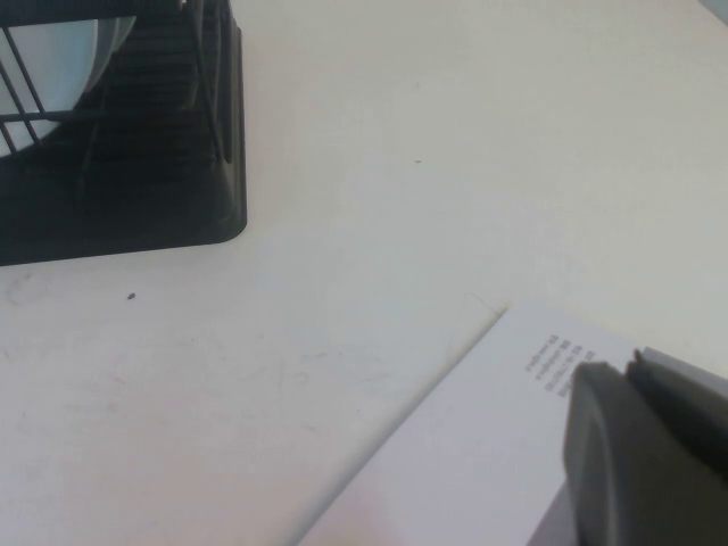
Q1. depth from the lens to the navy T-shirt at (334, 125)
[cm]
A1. no navy T-shirt in view

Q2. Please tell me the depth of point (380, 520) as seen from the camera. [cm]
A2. approx. 23.0cm

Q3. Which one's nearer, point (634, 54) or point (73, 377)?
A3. point (73, 377)

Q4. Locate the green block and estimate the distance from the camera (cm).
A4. not in the image

